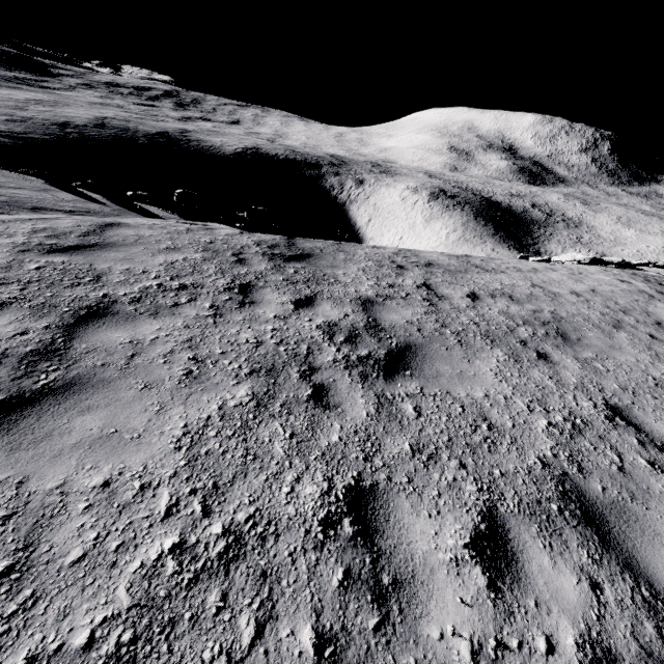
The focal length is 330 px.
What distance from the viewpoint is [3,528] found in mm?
2092

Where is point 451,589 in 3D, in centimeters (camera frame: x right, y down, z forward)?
(82, 176, 227)

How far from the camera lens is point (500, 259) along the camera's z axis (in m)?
12.8

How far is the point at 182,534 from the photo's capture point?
2250 mm

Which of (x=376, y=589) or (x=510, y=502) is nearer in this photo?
(x=376, y=589)

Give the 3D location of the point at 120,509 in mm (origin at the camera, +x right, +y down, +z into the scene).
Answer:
(-1471, 1239, 2312)

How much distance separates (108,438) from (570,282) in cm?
1253

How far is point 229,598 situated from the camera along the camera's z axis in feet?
6.57

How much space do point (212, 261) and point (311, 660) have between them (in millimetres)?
6015

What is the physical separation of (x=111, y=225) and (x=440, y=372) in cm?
731

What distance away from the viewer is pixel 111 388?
3234 millimetres

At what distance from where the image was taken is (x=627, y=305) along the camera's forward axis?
9289 millimetres

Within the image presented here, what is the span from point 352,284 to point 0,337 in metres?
5.23

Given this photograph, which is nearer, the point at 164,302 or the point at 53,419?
the point at 53,419

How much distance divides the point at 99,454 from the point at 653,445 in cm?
595

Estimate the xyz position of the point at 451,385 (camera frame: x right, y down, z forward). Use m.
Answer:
(1.57, 0.70, 4.35)

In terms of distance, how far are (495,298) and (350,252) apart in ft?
12.6

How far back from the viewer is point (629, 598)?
244 centimetres

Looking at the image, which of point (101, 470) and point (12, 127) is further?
point (12, 127)

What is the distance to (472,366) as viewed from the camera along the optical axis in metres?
4.86

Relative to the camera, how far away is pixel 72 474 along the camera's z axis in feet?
8.06

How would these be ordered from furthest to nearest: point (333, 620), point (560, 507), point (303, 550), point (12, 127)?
point (12, 127), point (560, 507), point (303, 550), point (333, 620)

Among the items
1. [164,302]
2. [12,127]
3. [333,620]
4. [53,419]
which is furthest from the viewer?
[12,127]
